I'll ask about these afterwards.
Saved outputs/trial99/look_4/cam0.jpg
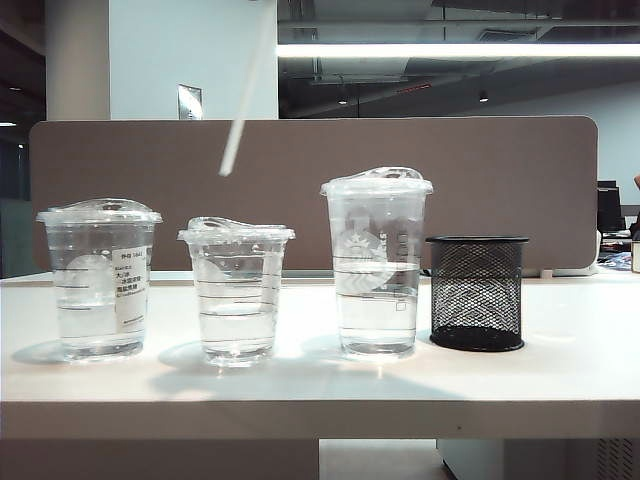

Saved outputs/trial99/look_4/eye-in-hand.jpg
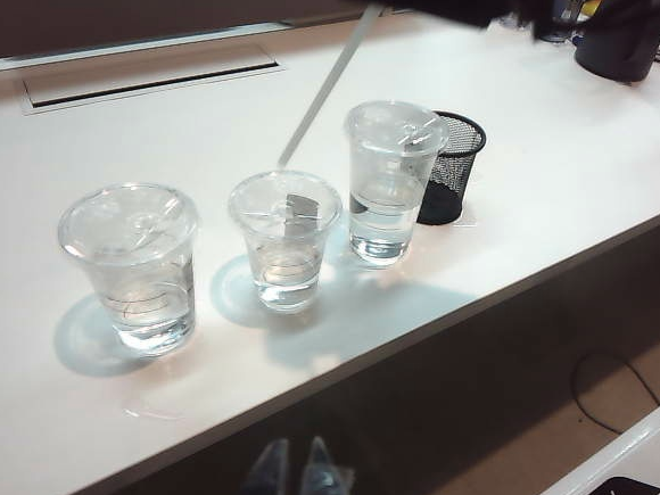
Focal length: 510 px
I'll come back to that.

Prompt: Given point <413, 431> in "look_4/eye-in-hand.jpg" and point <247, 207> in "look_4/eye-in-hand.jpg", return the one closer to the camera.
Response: point <247, 207> in "look_4/eye-in-hand.jpg"

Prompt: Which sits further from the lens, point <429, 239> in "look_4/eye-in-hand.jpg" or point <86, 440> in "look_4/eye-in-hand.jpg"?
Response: point <429, 239> in "look_4/eye-in-hand.jpg"

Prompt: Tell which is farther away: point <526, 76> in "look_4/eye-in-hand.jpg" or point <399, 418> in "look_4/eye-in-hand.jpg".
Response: point <399, 418> in "look_4/eye-in-hand.jpg"

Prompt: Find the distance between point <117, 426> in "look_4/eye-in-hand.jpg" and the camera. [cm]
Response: 40.0

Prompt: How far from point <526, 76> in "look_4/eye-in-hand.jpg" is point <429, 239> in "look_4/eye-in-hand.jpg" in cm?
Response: 51.5

